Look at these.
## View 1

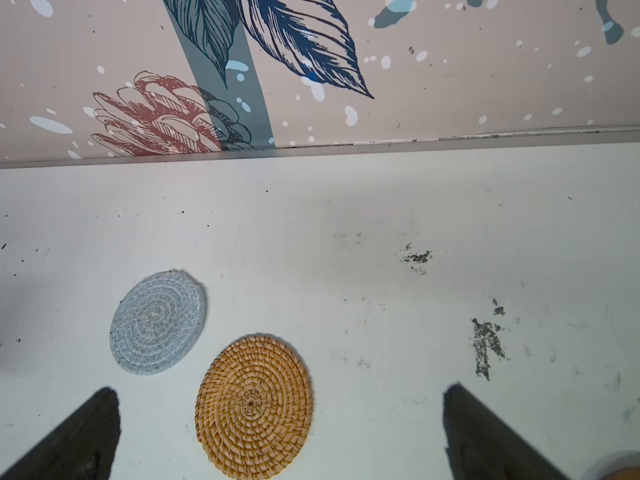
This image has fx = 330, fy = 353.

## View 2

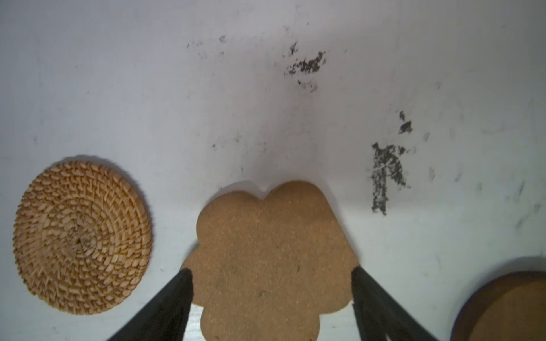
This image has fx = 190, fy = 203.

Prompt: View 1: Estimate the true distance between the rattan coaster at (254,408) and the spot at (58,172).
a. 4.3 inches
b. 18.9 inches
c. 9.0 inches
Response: b

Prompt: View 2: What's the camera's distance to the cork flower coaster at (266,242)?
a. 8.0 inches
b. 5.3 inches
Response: b

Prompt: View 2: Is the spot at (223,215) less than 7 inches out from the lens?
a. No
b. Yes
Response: b

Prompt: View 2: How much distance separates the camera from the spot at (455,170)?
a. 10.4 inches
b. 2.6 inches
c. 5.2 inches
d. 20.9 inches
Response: c

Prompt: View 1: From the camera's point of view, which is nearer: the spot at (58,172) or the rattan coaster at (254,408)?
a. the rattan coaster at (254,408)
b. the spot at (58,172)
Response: a

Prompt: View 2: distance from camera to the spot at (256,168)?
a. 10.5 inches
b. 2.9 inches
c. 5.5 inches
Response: c

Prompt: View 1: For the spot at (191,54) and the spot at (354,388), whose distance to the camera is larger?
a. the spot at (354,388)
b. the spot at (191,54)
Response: b

